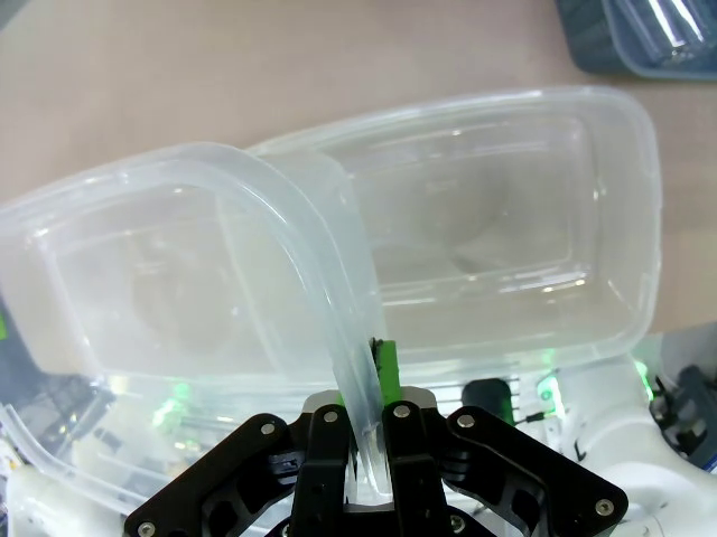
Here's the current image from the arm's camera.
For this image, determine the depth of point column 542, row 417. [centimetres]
53
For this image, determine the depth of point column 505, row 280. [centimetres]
37
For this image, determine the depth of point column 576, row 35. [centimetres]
26
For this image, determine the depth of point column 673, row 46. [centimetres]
24
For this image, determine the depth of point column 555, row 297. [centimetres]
37
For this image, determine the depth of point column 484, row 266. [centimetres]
37
